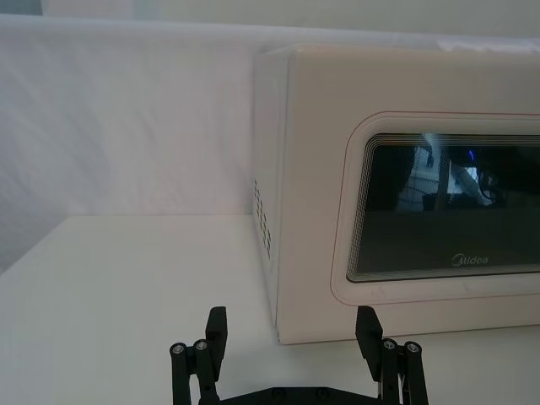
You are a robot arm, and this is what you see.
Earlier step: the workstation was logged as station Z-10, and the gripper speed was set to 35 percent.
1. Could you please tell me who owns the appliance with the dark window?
Can't tell from the photo
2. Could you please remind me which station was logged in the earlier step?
The station logged was Z-10.
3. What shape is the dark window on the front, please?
A rounded rectangle
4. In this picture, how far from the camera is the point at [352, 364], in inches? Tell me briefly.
It's roughly 11.4 in from the lens.
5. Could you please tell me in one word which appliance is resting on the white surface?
Microwave
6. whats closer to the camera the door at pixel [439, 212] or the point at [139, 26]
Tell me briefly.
Pretty sure it's the door at pixel [439, 212].
